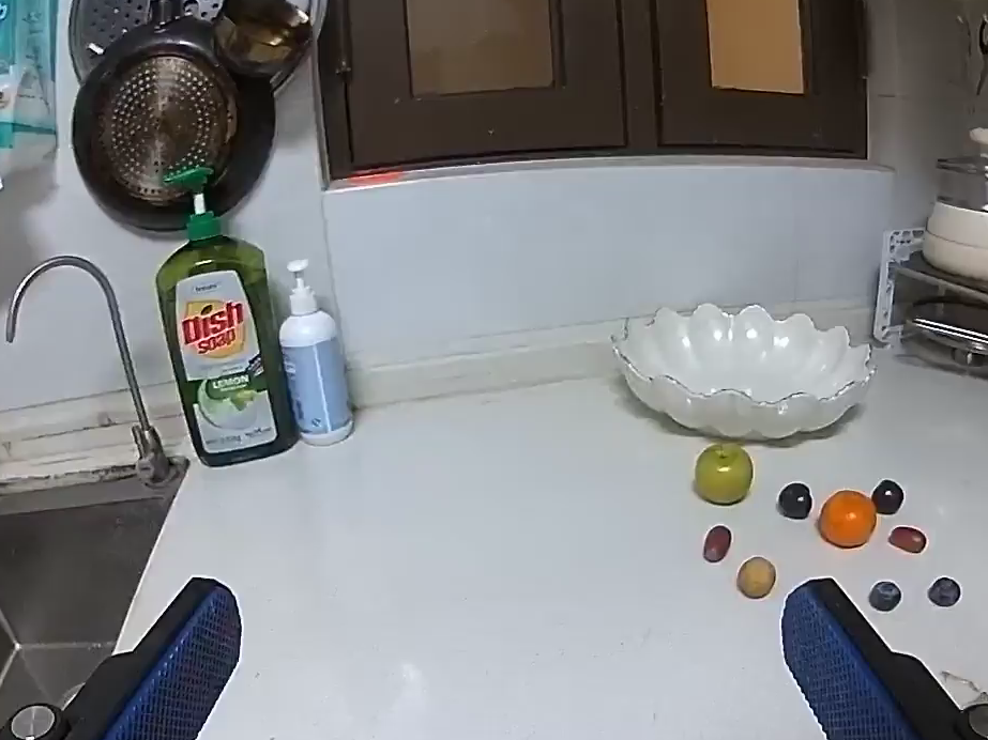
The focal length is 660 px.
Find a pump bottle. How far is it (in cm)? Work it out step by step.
Pixel: (316, 366)
Endpoints: (295, 261), (329, 444)
Span in pixels = sqrt((329 - 295)^2 + (444 - 261)^2) = 186 px
True span: about 18.9 cm
Distance = focal length * true span / span in pixels = 660 * 18.9 / 186 = 67.1 cm
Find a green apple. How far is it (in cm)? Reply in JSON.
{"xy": [723, 473], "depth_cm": 50.2}
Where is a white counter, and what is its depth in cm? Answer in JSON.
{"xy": [466, 580], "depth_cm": 45.5}
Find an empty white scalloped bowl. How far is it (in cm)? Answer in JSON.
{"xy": [744, 371], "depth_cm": 74.9}
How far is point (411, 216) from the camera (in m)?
0.69
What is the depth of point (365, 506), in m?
0.55
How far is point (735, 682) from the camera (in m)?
0.34
